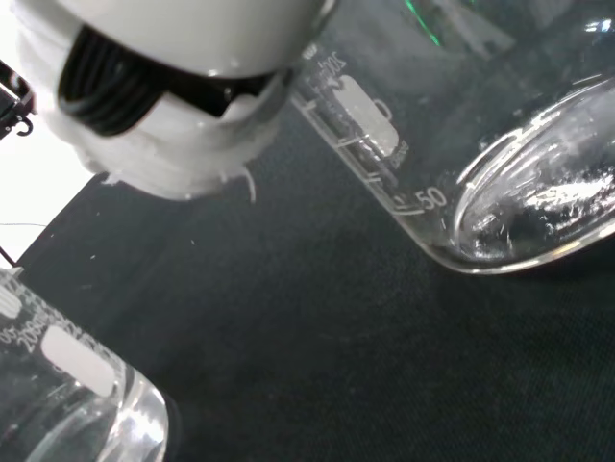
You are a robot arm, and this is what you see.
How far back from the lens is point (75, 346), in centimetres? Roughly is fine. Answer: Approx. 14 centimetres.
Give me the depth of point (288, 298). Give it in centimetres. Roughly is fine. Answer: Approx. 17 centimetres.
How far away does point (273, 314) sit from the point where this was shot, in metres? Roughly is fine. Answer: Approx. 0.16 metres.
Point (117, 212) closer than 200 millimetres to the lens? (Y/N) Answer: N.
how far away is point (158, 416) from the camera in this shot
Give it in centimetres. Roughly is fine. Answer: Approx. 15 centimetres.
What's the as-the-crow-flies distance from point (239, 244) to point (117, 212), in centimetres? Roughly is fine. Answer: Approx. 17 centimetres.
